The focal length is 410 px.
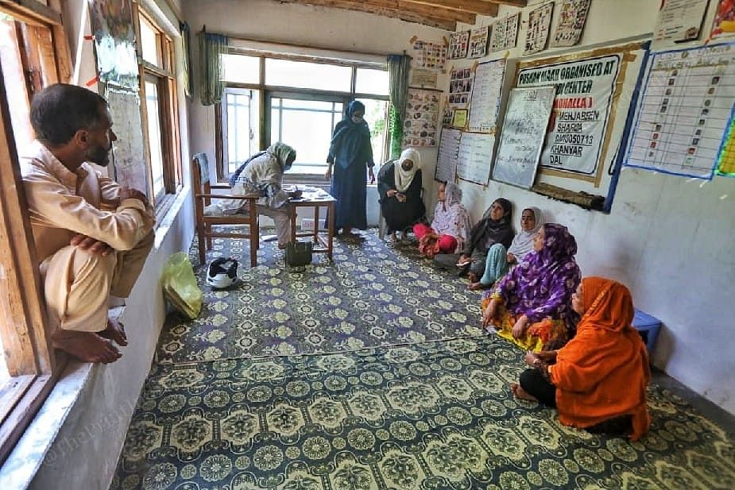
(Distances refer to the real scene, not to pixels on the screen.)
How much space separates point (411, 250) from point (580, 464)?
280cm

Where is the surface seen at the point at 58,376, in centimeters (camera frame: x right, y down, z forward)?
(-91, 38, 119)

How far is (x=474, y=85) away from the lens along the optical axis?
4277 millimetres

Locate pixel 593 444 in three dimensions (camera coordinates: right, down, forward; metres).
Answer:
(1.01, 0.89, 1.81)

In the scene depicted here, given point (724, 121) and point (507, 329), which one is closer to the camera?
point (724, 121)

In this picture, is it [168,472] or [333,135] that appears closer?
[168,472]

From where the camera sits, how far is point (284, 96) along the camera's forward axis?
4.54m

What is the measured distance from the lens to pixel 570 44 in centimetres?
308

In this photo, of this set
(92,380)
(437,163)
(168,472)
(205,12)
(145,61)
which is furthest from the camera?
(437,163)

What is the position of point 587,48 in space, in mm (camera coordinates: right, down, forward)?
(1610, -1441, 2965)

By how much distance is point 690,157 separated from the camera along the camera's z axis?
7.34 ft

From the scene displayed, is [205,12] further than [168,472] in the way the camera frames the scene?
Yes

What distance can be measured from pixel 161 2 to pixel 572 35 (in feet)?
9.78

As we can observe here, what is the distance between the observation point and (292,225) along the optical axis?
3697 mm

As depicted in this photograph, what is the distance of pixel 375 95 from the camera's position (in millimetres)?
4832

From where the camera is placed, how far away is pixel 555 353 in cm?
206

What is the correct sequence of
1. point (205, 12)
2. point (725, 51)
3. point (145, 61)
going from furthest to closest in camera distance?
point (205, 12) → point (145, 61) → point (725, 51)

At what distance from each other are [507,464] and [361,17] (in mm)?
4407

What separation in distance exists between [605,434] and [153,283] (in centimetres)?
243

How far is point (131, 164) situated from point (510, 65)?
3323 millimetres

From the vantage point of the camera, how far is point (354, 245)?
4324 mm

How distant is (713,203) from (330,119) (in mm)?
3719

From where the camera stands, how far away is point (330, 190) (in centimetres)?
477
